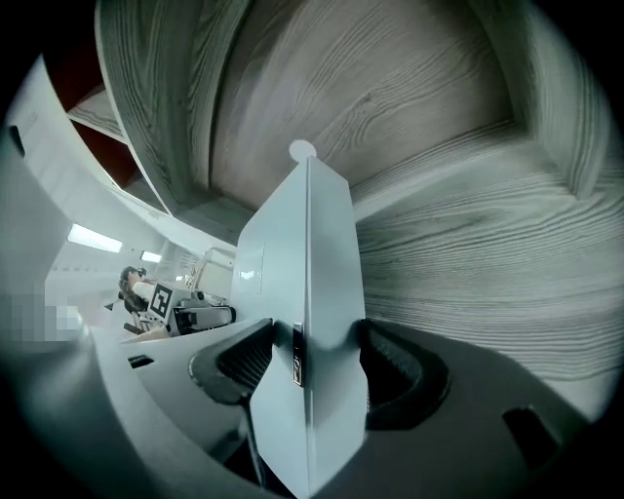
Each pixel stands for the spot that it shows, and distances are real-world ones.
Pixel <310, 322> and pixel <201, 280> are 1568 millimetres apart.
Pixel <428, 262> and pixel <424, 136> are 168 millimetres apart.
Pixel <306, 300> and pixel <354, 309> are 38 millimetres apart.
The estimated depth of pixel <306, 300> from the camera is 90 millimetres.
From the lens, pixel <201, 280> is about 1207 millimetres away.
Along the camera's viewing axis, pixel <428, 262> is 121 millimetres out.
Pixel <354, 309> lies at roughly 102 millimetres from the camera.
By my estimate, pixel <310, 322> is 85 millimetres from the camera.
